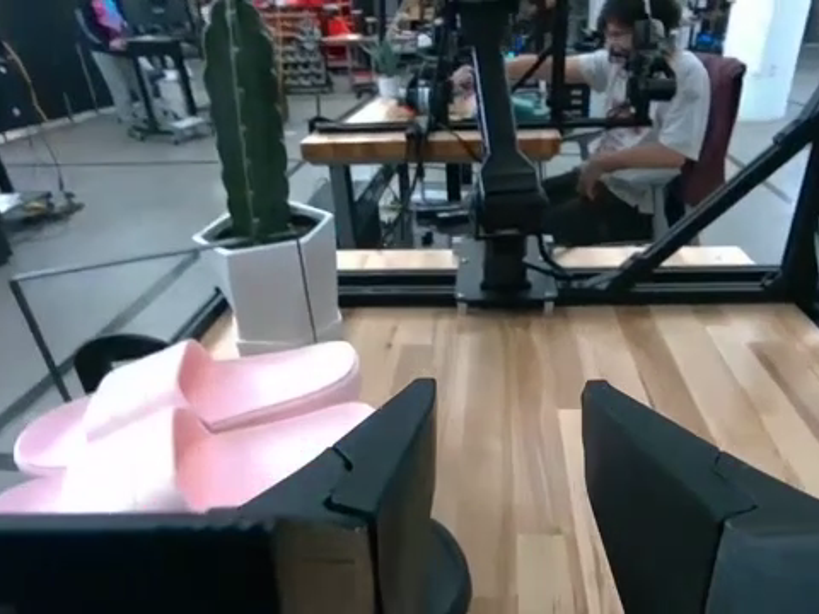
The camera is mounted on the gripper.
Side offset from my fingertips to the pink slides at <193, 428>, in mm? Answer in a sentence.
The horizontal offset in the image from the tool tip to the pink slides at <193, 428> is 200 mm left.

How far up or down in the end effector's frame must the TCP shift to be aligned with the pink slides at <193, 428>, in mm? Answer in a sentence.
The gripper's vertical error to the pink slides at <193, 428>, expressed in its own frame, is 150 mm down.

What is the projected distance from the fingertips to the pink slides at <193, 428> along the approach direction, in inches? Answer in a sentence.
The pink slides at <193, 428> lies ahead of the gripper tips, along the gripper axis, by 9.2 in.

